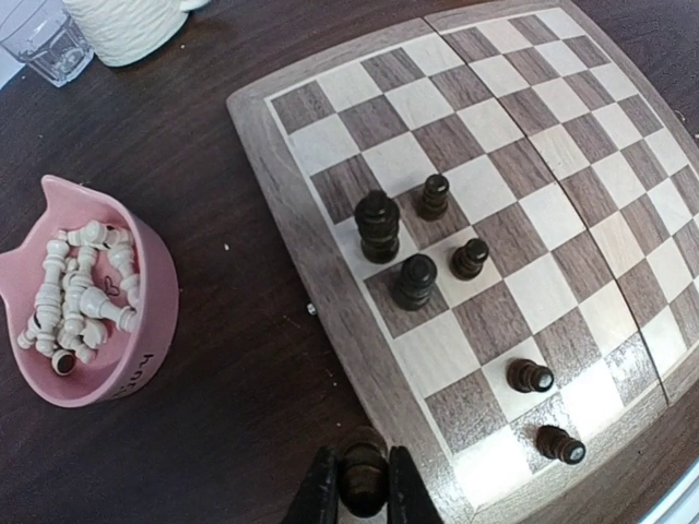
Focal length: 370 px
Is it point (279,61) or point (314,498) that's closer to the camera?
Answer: Point (314,498).
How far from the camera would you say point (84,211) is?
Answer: 7.2 in.
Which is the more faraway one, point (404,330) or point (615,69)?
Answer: Point (615,69).
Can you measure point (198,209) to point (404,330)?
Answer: 5.7 in.
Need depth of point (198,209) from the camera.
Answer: 8.4 in.
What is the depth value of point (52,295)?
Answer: 6.7 in.
